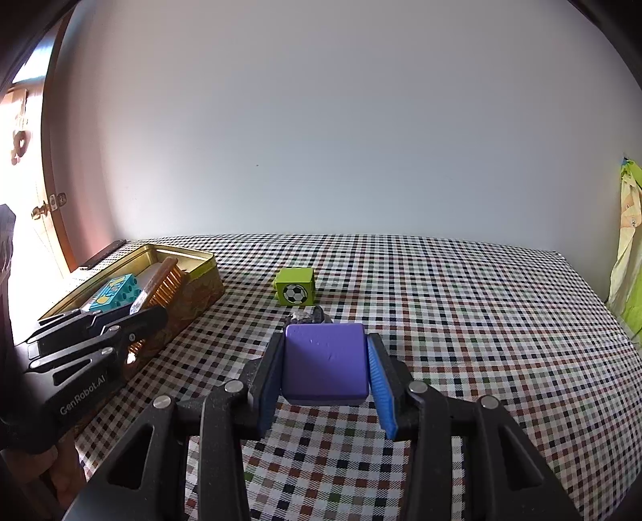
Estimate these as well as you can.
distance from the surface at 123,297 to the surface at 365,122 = 41.0 cm
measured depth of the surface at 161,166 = 42.2 cm
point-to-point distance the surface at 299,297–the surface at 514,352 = 24.2 cm
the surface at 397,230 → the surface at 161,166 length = 51.2 cm
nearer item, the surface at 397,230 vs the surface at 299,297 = the surface at 299,297
